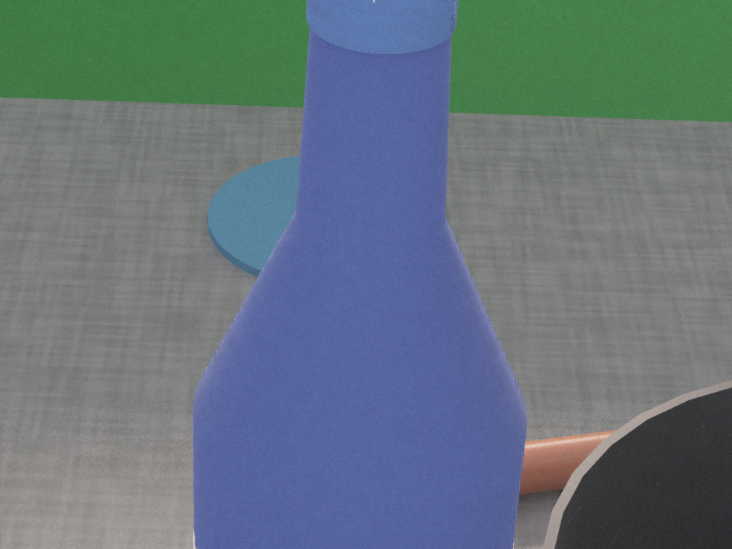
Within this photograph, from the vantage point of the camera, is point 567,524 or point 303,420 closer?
point 303,420

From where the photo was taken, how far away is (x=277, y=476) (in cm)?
41.5

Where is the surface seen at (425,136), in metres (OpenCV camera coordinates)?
(0.012, -0.028, 0.391)

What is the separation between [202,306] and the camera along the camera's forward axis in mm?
796

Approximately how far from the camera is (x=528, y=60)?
1.20 m

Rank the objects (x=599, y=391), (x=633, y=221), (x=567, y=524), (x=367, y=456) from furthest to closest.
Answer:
(x=633, y=221) > (x=599, y=391) > (x=567, y=524) > (x=367, y=456)

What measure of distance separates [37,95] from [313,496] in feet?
2.75

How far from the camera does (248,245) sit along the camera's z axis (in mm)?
828

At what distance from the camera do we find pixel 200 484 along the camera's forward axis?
1.441 ft

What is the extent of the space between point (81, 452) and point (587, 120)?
1.108 ft

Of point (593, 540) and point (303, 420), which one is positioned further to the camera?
point (593, 540)

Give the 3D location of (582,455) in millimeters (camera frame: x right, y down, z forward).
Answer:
(78, 65, 701)

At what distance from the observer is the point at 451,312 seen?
16.24 inches

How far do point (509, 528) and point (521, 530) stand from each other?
9.80 inches

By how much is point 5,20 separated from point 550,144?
0.41 m

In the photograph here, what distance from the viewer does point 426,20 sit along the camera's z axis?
0.38 metres

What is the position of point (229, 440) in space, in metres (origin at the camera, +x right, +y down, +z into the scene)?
(-0.030, 0.036, 0.422)

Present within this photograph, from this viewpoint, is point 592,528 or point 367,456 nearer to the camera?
point 367,456

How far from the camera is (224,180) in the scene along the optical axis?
34.59 inches

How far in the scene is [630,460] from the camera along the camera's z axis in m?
0.56

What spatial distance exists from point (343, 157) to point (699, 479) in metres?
0.24

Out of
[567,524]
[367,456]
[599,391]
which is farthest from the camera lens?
[599,391]
